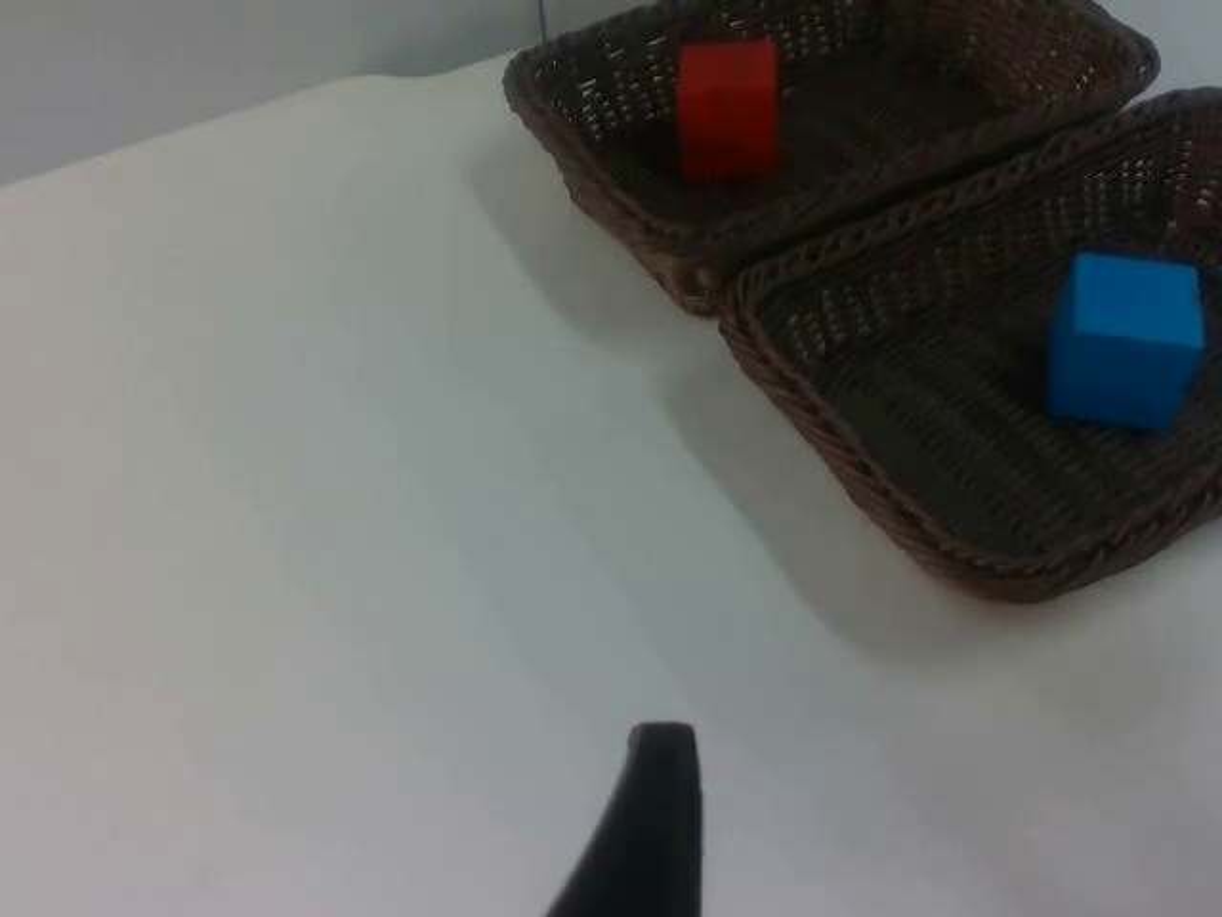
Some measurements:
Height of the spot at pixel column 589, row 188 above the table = 70 mm
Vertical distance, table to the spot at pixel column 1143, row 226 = 18 mm
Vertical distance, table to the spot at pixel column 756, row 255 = 57 mm
